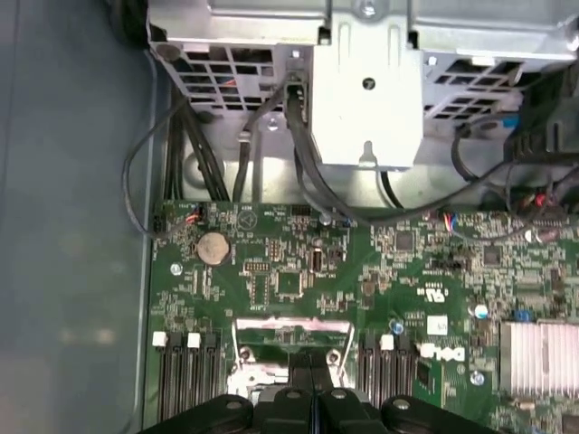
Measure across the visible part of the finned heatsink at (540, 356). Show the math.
True size ≈ 4.2 cm
Opposite edges: (540, 324), (540, 393)
Size in the image = 393 − 324 = 69 px
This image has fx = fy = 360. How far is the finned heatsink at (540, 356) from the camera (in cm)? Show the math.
Distance = focal length × true size / size in the image = 360 × 4.2 / 69 = 21.9 cm
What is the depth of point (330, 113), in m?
0.153
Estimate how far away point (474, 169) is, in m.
0.250
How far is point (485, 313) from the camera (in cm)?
22.1
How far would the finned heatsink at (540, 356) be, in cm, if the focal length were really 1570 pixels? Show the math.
Distance = focal length × true size / size in the image = 1570 × 4.2 / 69 = 95.6 cm
